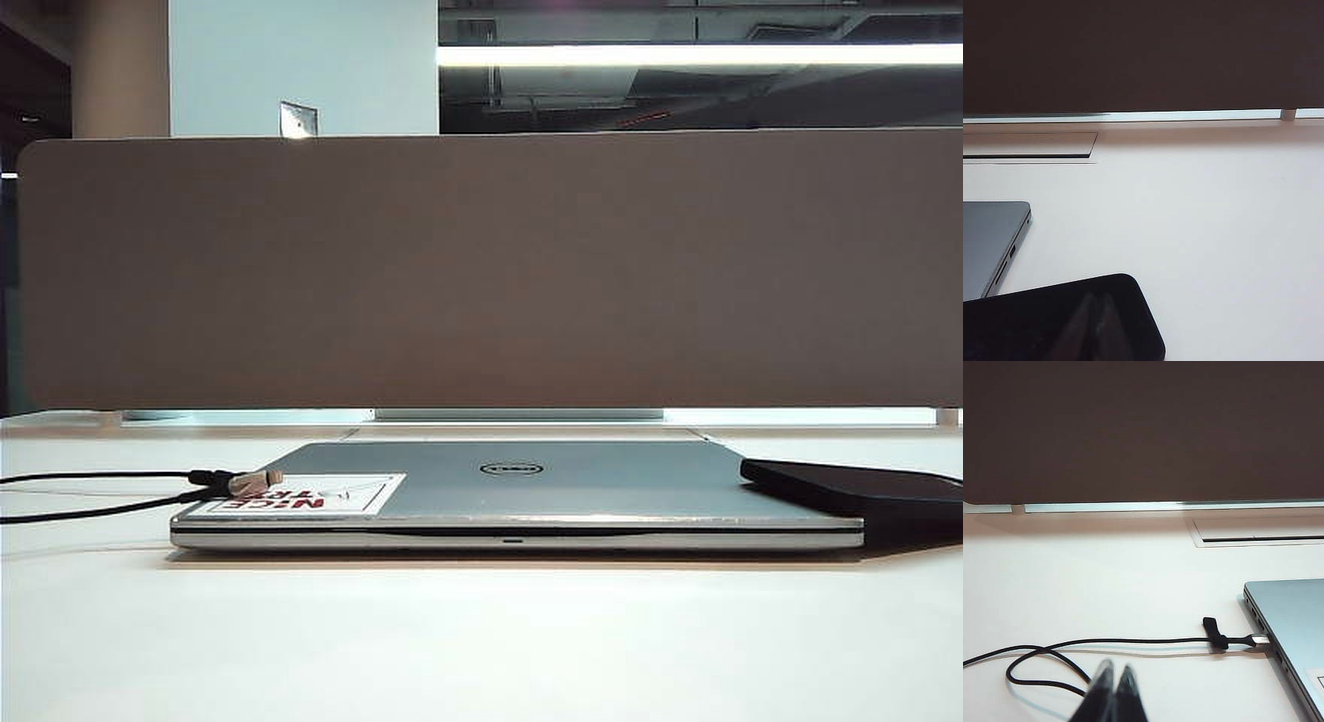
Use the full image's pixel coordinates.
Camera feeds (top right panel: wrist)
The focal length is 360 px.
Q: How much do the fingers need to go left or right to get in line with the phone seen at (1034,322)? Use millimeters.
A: That's 61mm left.
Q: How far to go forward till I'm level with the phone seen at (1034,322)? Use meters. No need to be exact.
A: 0.10m or so.
